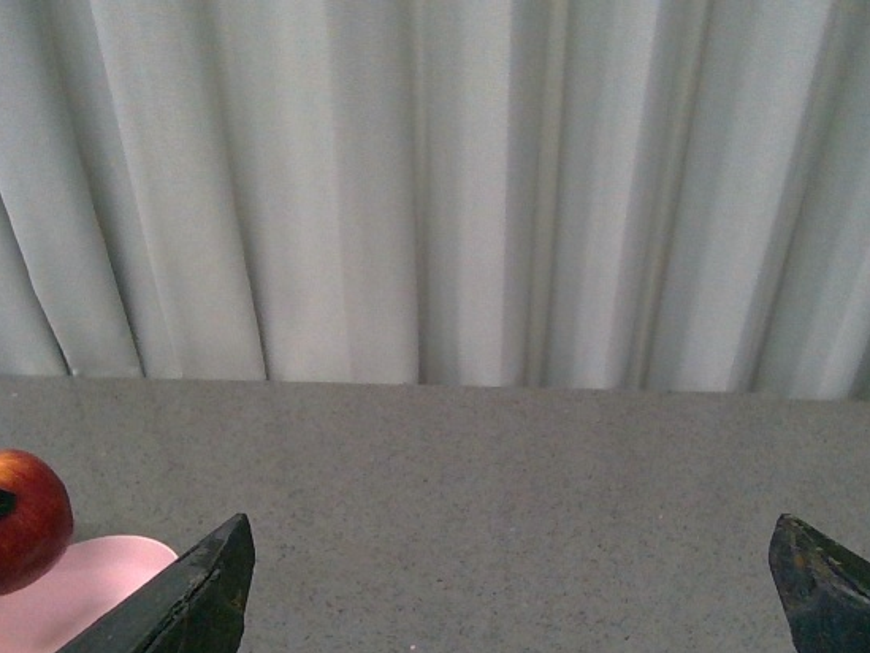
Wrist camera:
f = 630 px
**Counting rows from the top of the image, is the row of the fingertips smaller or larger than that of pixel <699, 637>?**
smaller

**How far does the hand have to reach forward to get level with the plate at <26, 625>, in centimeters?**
19.9 centimeters

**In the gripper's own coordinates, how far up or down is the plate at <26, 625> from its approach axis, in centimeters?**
26.9 centimeters down

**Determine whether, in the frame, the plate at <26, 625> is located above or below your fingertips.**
below

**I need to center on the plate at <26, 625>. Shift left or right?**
left

